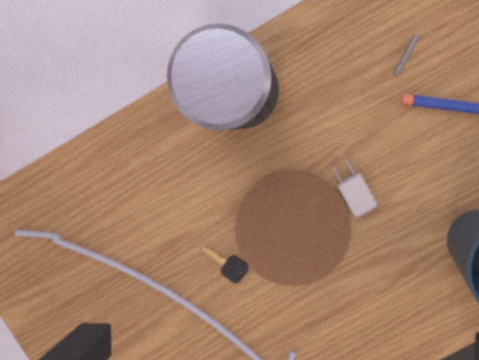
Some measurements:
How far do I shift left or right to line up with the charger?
5.6 cm right.
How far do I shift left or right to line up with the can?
4.3 cm left.
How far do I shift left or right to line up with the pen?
13.6 cm right.
